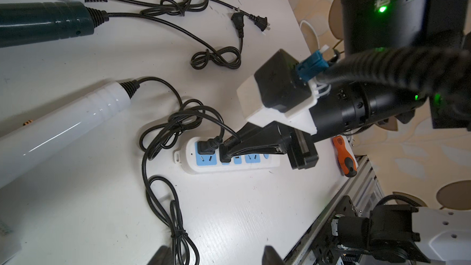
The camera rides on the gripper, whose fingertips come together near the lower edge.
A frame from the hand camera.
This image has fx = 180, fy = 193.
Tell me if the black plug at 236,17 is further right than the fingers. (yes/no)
yes
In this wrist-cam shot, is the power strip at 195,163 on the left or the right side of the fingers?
In the photo, the power strip at 195,163 is found to the left of the gripper.
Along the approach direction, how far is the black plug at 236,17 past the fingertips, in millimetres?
Along the gripper's pointing direction, the black plug at 236,17 lies ahead of the fingertips by 408 mm.
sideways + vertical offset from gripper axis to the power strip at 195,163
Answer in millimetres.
In the end effector's frame, pointing the fingers straight at the power strip at 195,163 calls for a shift of 31 mm left and 43 mm down.
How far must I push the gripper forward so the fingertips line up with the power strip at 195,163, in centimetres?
Counting only the direction the gripper points, the power strip at 195,163 is ahead of the jaw tips by 16.6 cm.
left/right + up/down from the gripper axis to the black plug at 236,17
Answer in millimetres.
In the tool frame, pointing the fingers straight at the black plug at 236,17 calls for a shift of 43 mm right and 157 mm up.
